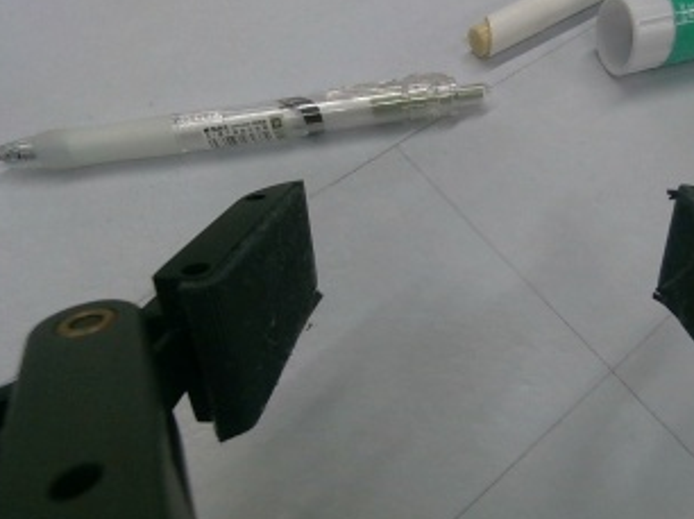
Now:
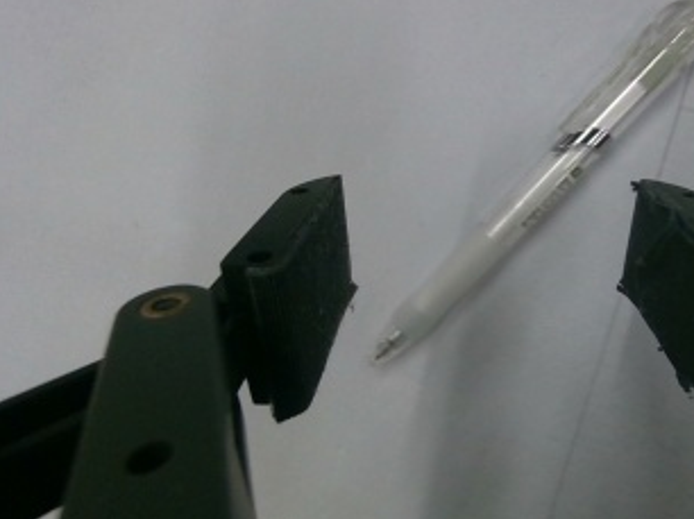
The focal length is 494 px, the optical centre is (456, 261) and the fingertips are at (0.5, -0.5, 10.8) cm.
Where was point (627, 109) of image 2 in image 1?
[348, 110]
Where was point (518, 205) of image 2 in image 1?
[216, 120]
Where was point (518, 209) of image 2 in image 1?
[213, 122]
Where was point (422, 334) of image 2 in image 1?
[59, 168]
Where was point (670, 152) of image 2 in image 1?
[362, 168]
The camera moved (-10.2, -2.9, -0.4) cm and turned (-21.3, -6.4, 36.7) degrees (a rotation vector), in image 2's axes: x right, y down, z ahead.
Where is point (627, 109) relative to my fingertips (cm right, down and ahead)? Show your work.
Same point in image 1: (348, 110)
Lens distortion: small
With the camera's turn undone = (348, 110) rotated by (21.3, 6.4, -36.7) degrees = (248, -5)
Parallax in x = 248 - 627 = -379 px
Pixels from centre = 248 - 456 = -208 px
Depth = (focal length * move right - pixels from centre * move ahead) / parallax = (494 * (-10.2) - (-208) * (-0.4)) / (-379) = (-5038.8 - 83.2) / (-379) = -5122 / (-379) = 13.5 cm
Right of the camera = (x - centre x) * depth / focal length = (627 - 456) * 13.5 / 494 = 4.7 cm
Down from the camera = (y - centre y) * depth / focal length = (109 - 261) * 13.5 / 494 = -4.2 cm
From the fingertips = (right, down, depth) - fingertips = (4.7, -4.2, 13.5) - (0.5, -0.5, 10.8) = (4.2, -3.7, 2.7) cm
Is that point where the fingertips would close? no
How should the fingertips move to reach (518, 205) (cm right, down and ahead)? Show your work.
Same point in image 1: (216, 120)
Lens distortion: small
With the camera's turn undone = (216, 120) rotated by (21.3, 6.4, -36.7) degrees = (157, 99)
Parallax in x = 157 - 518 = -361 px
Pixels from centre = 157 - 456 = -299 px
Depth = (focal length * move right - pixels from centre * move ahead) / parallax = (494 * (-10.2) - (-299) * (-0.4)) / (-361) = (-5038.8 - 119.6) / (-361) = -5158.4 / (-361) = 14.3 cm
Right of the camera = (x - centre x) * depth / focal length = (518 - 456) * 14.3 / 494 = 1.8 cm
Down from the camera = (y - centre y) * depth / focal length = (205 - 261) * 14.3 / 494 = -1.6 cm
From the fingertips = (right, down, depth) - fingertips = (1.8, -1.6, 14.3) - (0.5, -0.5, 10.8) = (1.3, -1.1, 3.5) cm
Is that point where the fingertips would close? no
